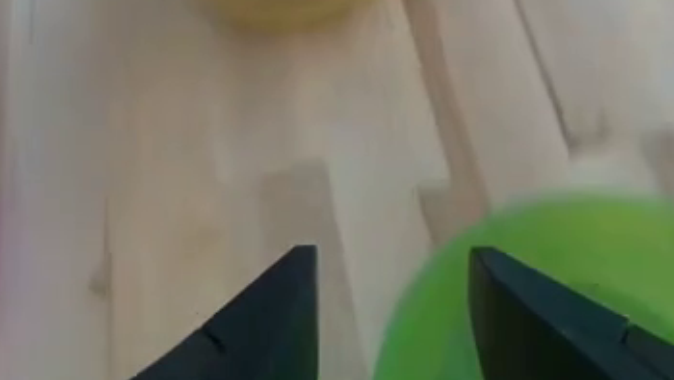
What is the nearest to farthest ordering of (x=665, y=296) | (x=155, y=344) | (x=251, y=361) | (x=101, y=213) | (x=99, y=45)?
(x=251, y=361), (x=665, y=296), (x=155, y=344), (x=101, y=213), (x=99, y=45)

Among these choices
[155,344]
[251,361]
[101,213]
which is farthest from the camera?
[101,213]

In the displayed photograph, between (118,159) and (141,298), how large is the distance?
5.8 cm

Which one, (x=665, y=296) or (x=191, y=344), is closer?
(x=191, y=344)

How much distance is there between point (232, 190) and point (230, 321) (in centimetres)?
16.8

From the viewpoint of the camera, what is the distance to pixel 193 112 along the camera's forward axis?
0.836 feet

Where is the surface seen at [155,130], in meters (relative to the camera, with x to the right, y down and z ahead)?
(-0.073, -0.024, 0.255)

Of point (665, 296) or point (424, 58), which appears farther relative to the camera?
point (424, 58)

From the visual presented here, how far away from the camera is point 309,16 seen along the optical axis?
9.86 inches

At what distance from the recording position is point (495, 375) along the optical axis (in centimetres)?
9.5

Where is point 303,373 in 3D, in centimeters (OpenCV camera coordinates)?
(-0.5, 2.5, 8.7)

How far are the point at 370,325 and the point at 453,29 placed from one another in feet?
0.393

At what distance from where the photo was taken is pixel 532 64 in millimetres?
238

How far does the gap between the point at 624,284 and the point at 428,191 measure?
0.239 feet

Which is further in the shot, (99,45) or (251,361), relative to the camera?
(99,45)

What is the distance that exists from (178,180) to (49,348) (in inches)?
3.00

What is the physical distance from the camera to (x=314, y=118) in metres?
0.246

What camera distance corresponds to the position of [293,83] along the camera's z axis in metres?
0.252

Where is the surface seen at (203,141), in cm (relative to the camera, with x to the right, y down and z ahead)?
(-5.3, -1.9, 25.0)

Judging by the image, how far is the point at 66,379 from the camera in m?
0.228

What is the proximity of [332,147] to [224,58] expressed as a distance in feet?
0.206

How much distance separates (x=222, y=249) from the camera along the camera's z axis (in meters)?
0.234

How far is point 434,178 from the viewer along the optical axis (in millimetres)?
230
